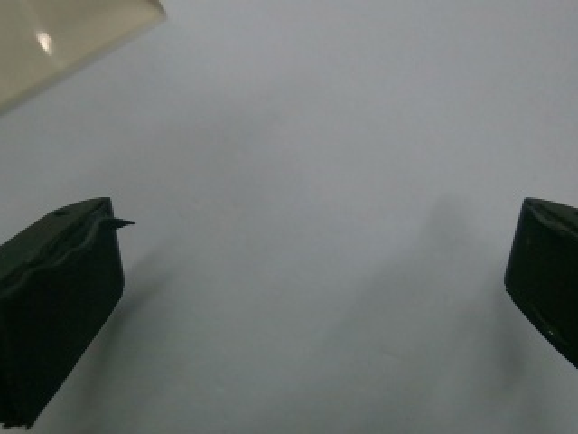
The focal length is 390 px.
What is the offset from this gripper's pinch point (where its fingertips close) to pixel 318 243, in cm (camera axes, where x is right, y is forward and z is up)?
(0.4, 0.2, -1.2)

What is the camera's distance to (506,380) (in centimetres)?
9.6

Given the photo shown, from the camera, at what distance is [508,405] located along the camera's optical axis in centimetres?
9.4

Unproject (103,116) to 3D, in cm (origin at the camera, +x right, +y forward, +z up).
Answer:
(-6.0, 12.6, 3.2)

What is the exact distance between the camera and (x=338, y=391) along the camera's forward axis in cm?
9.4

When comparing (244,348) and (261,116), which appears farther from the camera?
(261,116)

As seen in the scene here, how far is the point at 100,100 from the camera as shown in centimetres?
12.9

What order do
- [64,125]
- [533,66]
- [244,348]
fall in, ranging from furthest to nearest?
1. [533,66]
2. [64,125]
3. [244,348]

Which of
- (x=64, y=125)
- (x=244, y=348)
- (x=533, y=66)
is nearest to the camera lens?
(x=244, y=348)

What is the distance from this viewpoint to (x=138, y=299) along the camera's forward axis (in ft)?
0.33

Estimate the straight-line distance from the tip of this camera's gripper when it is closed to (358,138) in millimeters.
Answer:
33

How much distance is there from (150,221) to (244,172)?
0.101 ft

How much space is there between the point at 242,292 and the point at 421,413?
52 mm

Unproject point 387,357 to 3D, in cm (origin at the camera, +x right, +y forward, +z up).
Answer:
(2.5, 9.8, -3.5)

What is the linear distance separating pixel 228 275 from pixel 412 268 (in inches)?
1.98

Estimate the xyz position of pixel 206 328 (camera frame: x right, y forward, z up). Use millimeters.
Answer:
(-21, 99, -28)

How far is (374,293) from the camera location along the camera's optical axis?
0.10m

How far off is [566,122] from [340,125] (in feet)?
0.26

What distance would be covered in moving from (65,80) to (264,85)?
0.221 feet

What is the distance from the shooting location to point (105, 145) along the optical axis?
0.12 metres

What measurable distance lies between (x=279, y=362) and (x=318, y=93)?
88 mm

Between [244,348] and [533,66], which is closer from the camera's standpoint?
[244,348]

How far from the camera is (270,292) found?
10.3 centimetres

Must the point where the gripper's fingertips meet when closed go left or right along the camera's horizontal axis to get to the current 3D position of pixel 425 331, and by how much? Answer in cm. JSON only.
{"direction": "right", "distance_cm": 3.0}

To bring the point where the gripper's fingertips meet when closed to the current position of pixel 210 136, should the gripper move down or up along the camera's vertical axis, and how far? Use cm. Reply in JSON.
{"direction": "up", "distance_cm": 2.1}

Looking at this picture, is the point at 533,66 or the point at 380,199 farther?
the point at 533,66

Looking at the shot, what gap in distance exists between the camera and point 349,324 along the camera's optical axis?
0.10m
